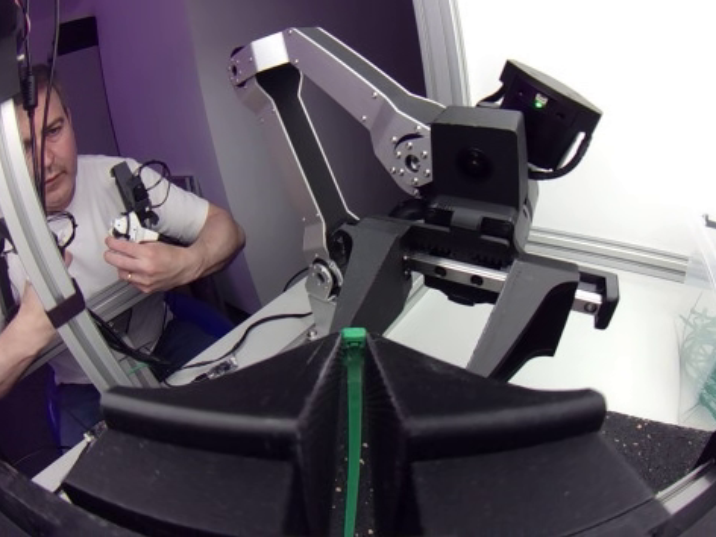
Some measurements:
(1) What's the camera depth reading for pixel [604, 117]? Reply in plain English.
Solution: Approximately 45 cm.
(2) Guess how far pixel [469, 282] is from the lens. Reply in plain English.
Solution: Close to 17 cm.
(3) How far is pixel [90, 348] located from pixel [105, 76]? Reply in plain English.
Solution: Roughly 240 cm.
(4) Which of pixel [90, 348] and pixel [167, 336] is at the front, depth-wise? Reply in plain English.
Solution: It's pixel [90, 348].
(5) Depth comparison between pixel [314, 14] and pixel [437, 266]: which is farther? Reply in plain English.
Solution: Pixel [314, 14] is farther.
